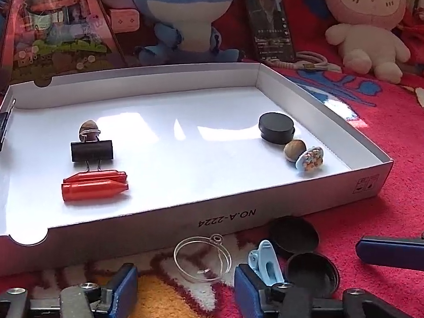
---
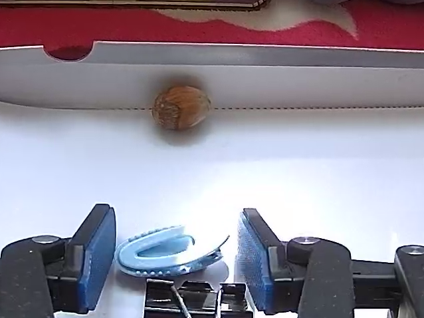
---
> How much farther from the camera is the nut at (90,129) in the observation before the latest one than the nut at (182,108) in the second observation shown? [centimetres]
6.2 centimetres
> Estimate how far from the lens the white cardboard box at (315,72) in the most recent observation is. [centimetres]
21.1 centimetres
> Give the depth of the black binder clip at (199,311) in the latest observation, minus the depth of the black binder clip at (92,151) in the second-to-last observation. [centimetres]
-10.8 centimetres
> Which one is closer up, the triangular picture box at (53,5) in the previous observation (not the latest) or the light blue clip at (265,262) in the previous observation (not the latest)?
the light blue clip
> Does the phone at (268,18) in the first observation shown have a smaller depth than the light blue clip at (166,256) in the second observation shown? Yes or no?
no
